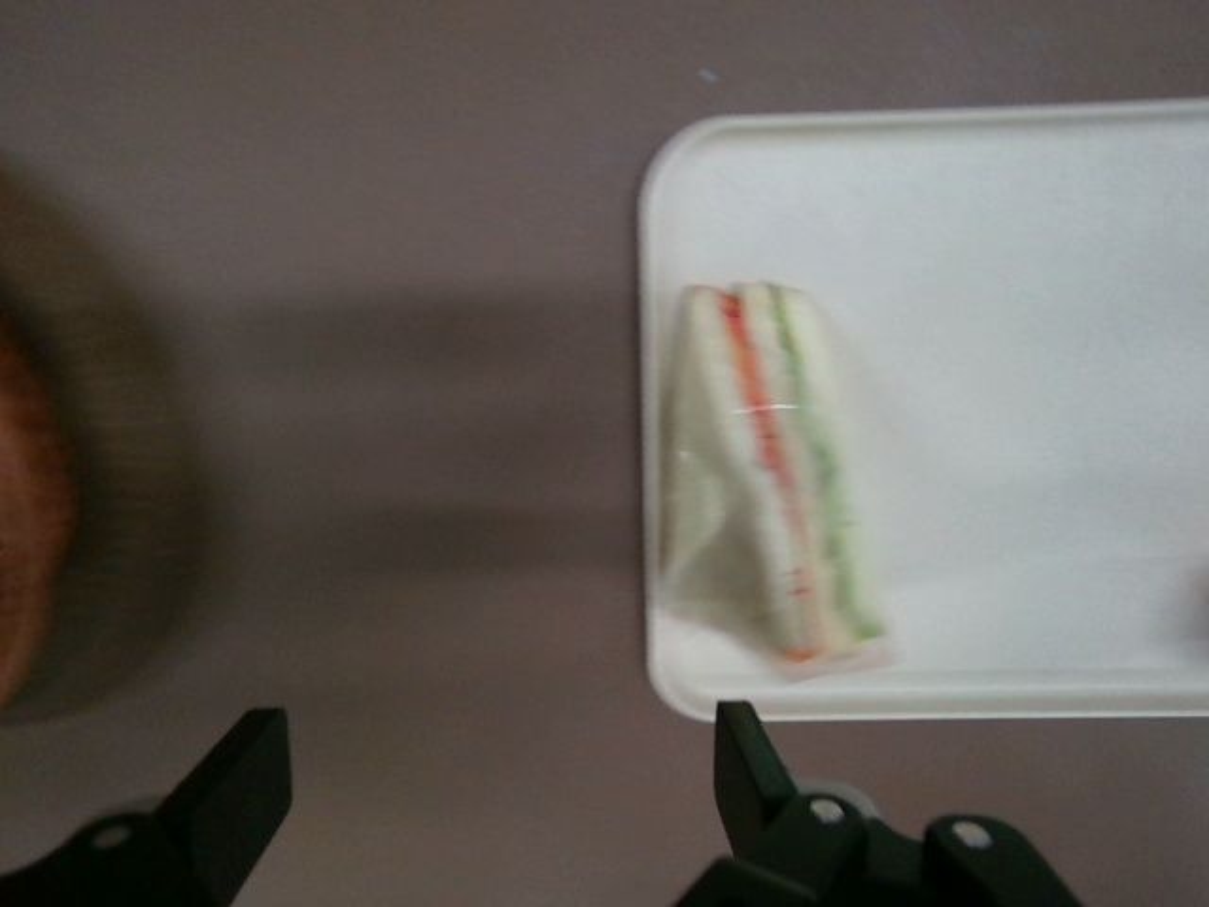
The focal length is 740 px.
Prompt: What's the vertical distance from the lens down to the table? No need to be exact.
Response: 314 millimeters.

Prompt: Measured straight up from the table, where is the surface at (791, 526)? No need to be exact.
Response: 74 millimeters.

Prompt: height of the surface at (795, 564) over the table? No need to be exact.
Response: 84 millimeters.

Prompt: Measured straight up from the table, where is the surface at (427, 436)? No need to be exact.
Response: 0 millimeters.

